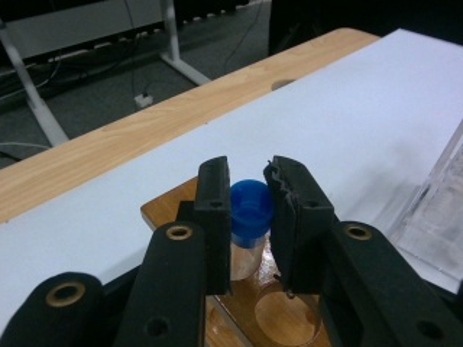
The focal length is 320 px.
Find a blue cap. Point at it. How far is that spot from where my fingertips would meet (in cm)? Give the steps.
Where the fingertips would meet: at (246, 194), depth ≈ 11.4 cm
Blue cap: at (251, 197), depth ≈ 8.9 cm
Forward = object depth - fingertip depth = 8.9 - 11.4 = -2.5 cm
Right of the fingertips ≈ -0.1 cm
Down from the fingertips ≈ -0.1 cm
Distance = √(forward² + right² + down²) = √((-2.5)² + (-0.1)² + (-0.1)²) = 2.5 cm
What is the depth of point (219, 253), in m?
0.077
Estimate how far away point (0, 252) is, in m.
0.227
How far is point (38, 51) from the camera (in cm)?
137.7
